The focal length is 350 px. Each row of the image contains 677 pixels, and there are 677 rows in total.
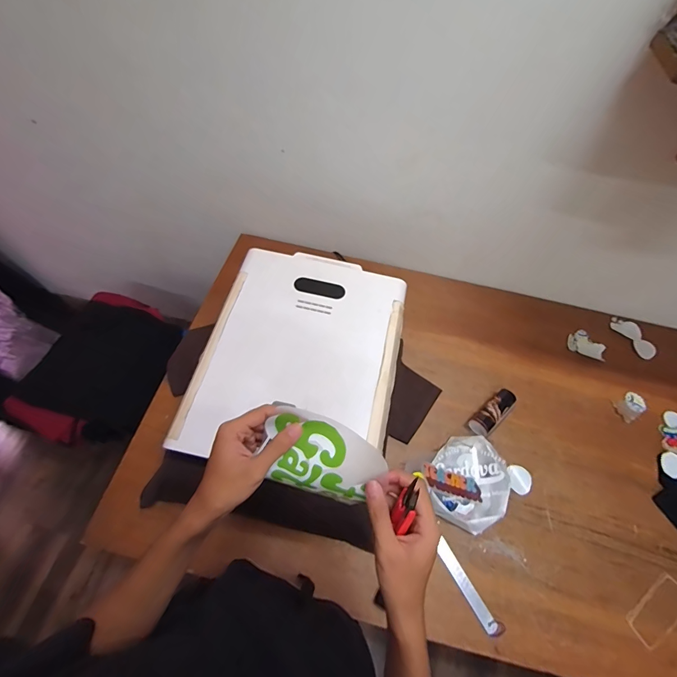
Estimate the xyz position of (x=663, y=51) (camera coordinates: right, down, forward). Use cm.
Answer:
(49.2, -43.5, 53.6)

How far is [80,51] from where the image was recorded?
1.071 metres

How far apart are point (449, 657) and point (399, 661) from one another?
1312mm

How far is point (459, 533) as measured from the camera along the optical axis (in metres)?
0.764

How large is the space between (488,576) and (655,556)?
0.389 metres

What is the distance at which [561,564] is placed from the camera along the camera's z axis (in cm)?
75.8

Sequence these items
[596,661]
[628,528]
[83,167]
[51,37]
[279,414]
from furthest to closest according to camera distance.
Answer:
[83,167] > [51,37] > [628,528] > [596,661] > [279,414]

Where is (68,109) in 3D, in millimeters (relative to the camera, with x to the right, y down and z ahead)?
(-943, -800, 1236)

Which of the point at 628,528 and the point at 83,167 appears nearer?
the point at 628,528

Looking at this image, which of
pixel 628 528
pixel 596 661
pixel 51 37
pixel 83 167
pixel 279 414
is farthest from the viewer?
pixel 83 167

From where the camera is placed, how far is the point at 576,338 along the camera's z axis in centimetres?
102.6

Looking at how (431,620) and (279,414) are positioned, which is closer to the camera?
(279,414)

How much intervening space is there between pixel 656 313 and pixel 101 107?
1.930 meters

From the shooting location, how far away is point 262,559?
0.714 metres

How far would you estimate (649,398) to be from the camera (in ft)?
3.135

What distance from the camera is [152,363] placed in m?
1.377

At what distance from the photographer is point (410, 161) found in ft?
3.237

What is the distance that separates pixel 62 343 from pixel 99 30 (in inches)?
37.20

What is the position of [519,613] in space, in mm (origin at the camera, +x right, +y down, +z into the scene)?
(360, 548, 704)

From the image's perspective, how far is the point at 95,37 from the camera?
1045mm

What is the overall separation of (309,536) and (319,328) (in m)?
0.441

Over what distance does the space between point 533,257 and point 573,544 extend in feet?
2.404

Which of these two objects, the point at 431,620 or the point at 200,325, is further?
the point at 200,325
